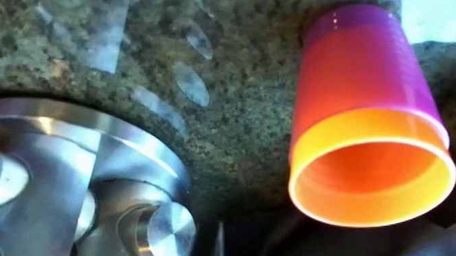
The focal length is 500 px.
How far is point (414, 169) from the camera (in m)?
0.236
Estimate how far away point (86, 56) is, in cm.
30.5
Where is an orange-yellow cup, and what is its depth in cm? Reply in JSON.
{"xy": [371, 176], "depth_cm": 25.3}
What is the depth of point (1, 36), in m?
0.292
